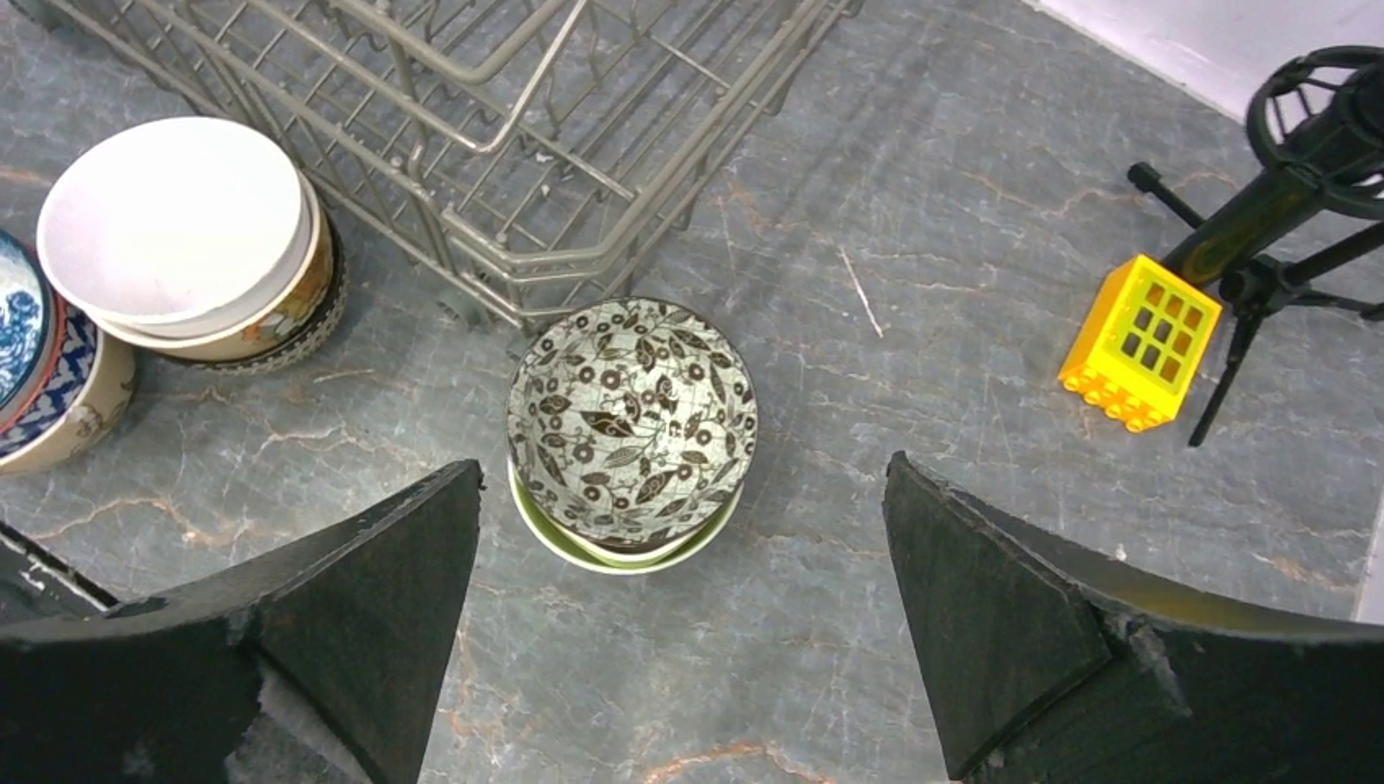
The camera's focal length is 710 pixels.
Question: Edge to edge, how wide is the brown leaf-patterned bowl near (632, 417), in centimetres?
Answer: 11.6

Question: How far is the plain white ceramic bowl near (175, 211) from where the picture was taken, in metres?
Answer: 0.323

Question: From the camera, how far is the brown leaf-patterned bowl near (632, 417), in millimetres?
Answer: 373

